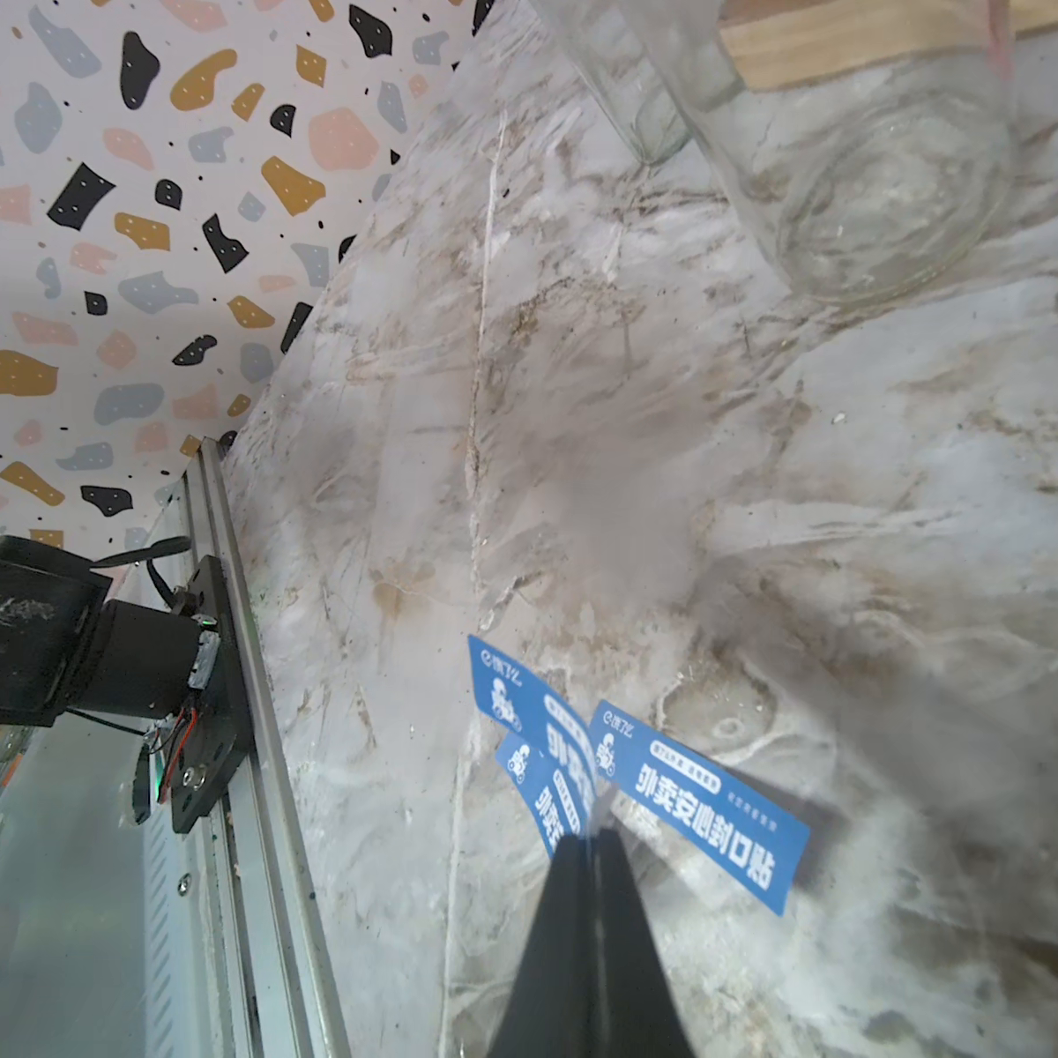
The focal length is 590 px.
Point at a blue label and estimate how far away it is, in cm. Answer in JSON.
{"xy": [739, 828], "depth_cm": 14.9}
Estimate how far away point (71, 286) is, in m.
0.523
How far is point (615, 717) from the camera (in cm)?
19.1
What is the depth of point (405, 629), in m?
0.280
